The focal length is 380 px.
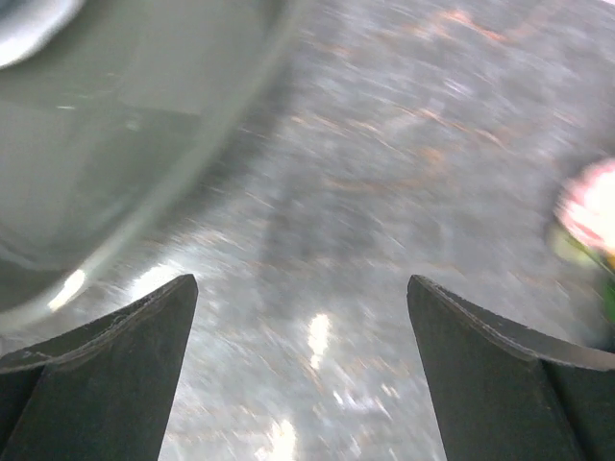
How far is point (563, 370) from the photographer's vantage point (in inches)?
2.39

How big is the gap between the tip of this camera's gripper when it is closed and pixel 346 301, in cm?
9.4

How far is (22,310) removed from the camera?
219 mm

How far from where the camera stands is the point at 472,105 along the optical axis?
0.242 meters

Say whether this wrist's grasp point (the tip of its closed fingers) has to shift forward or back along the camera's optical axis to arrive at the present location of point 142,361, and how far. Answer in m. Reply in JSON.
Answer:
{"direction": "back", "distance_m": 0.047}

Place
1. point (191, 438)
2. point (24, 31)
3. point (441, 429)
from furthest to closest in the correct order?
1. point (191, 438)
2. point (24, 31)
3. point (441, 429)

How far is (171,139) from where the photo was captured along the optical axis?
0.219 meters

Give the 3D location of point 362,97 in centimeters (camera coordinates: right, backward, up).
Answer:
(3.6, -23.5, 8.4)

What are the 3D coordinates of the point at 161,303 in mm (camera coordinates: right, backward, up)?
(-44, -116, -22)

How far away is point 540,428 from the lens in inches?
2.63

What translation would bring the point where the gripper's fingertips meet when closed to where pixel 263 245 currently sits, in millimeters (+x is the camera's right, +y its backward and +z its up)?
(-24, -82, 12)

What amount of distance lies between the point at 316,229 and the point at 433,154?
9.0cm

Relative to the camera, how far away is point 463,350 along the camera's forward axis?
3.88 inches

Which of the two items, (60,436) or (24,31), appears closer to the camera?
(60,436)

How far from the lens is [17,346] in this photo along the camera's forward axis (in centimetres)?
21.8

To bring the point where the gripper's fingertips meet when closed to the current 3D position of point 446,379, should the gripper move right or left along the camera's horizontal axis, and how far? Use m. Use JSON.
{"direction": "right", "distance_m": 0.044}

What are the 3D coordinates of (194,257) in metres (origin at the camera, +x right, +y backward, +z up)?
(-0.067, -0.227, -0.016)

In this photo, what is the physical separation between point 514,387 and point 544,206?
0.700 feet

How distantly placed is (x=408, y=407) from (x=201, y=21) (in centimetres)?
27.0

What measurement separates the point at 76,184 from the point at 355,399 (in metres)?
0.213

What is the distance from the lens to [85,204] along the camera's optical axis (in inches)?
8.52

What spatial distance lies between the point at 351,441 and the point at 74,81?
0.274 m

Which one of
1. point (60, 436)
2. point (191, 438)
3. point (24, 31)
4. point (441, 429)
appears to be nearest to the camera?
point (60, 436)

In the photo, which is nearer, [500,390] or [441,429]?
[500,390]

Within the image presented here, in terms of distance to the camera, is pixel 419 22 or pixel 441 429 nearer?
pixel 441 429

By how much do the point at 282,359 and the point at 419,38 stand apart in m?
0.221

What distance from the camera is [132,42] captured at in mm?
216
